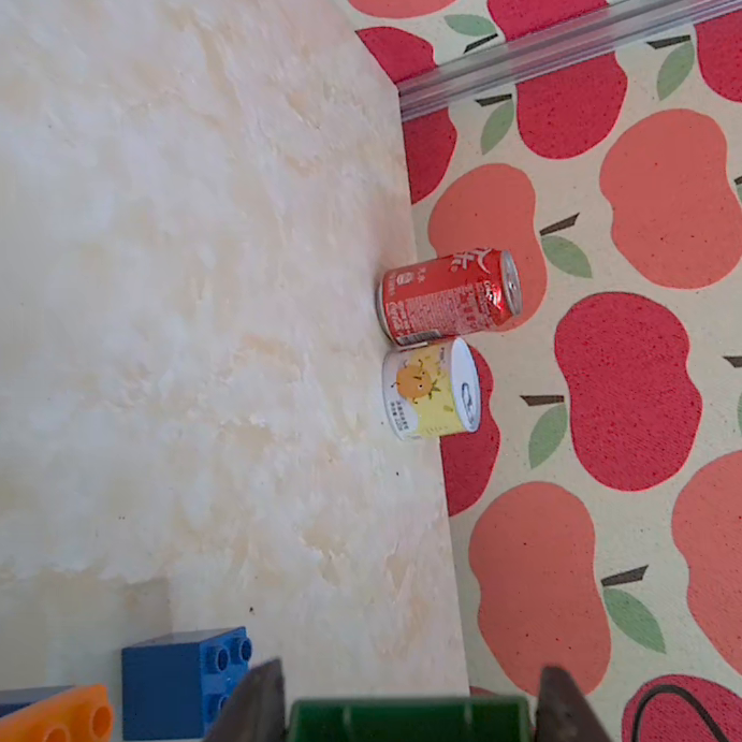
Q: If you swept your gaze across the photo from one side edge to the other, which edge, right or left, should you start from to reach the blue brick at pixel x=182, y=673 as early as possible?
A) right
B) left
A: B)
Q: Imagine arms parked at each side of the frame. Which arm, left or right, would need to stretch less to reach the blue brick at pixel x=182, y=673?
A) right
B) left
A: B)
